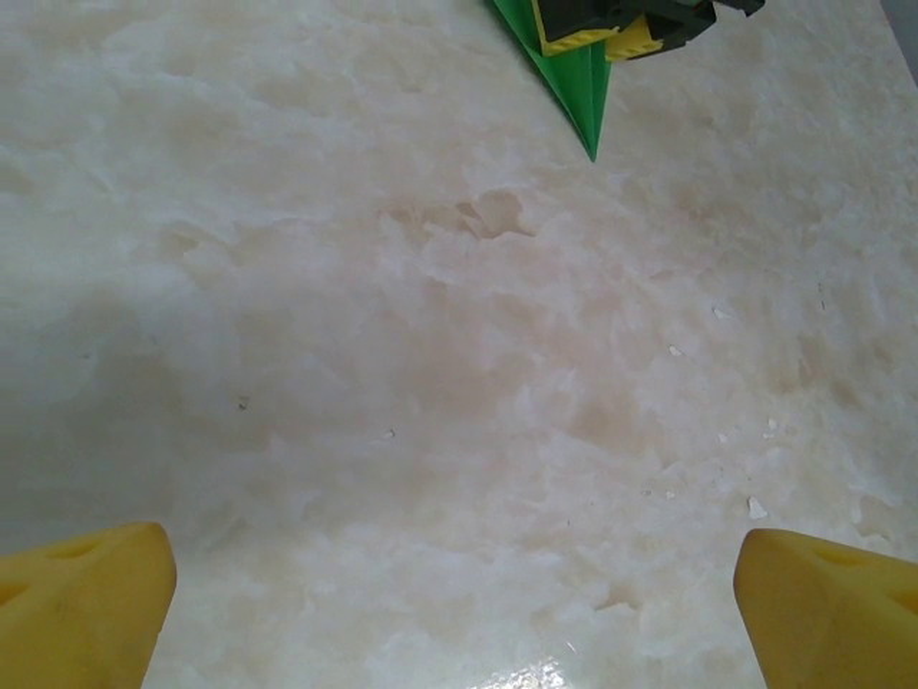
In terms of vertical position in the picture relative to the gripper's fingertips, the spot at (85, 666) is further down.
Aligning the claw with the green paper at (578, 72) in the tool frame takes 72 millimetres right and 73 millimetres up.
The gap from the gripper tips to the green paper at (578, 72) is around 311 millimetres.
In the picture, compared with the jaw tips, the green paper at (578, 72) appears higher.
